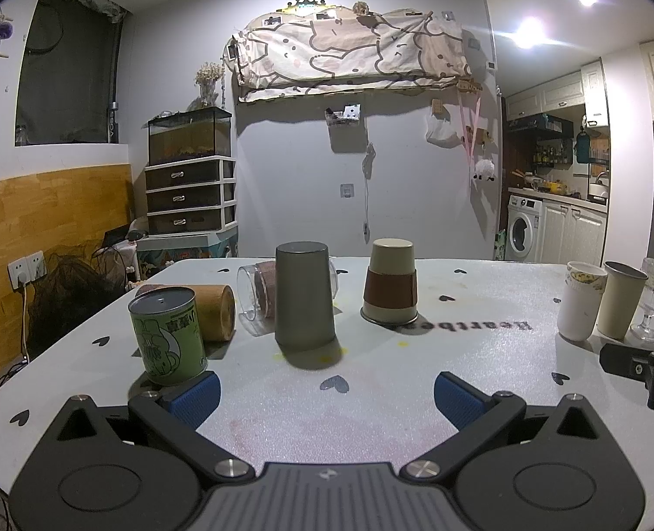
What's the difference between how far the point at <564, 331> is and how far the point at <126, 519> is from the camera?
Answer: 0.308 m
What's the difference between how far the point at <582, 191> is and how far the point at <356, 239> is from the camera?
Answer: 0.834 m
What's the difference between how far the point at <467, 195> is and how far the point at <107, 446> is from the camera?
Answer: 1.171 m
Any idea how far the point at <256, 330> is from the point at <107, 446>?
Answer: 0.353 m
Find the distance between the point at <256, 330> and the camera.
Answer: 0.402 m
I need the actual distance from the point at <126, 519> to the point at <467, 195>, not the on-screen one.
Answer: 1.380 m
